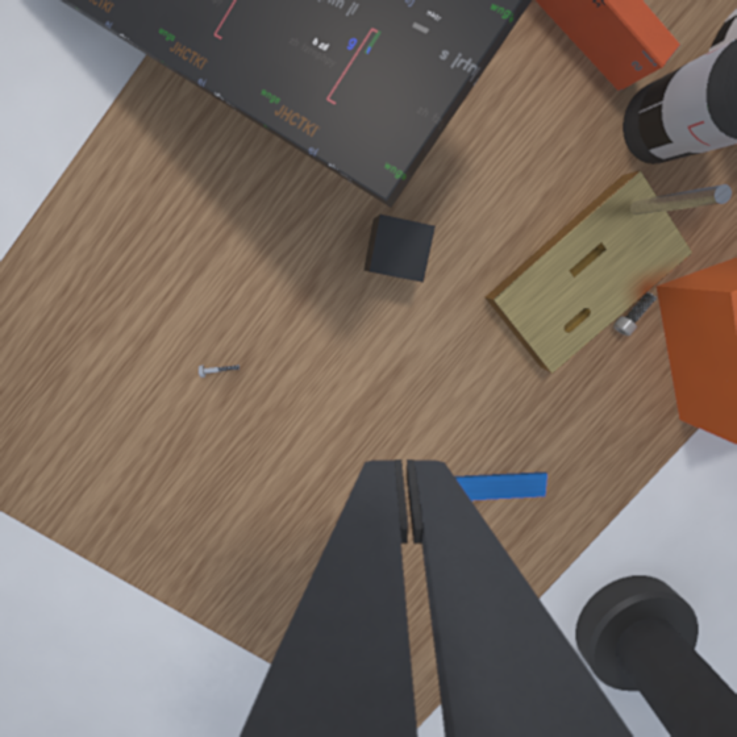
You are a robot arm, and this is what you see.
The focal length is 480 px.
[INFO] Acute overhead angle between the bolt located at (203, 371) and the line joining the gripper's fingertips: 6 deg
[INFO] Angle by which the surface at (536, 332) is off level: 0 deg
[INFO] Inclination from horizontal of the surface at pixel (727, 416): 90 deg
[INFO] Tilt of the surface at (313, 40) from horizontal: 29 deg
